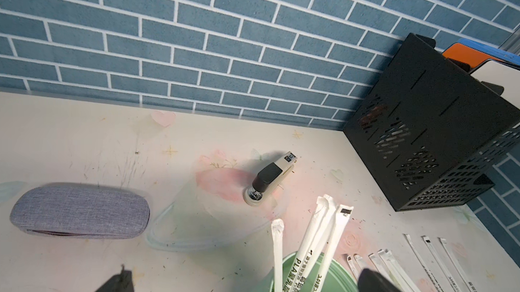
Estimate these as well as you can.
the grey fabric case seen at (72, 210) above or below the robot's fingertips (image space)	above
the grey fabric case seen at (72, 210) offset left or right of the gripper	left: 22.5 cm
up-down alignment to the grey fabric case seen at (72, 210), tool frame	down: 13.0 cm
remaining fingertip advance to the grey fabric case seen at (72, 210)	18.0 cm
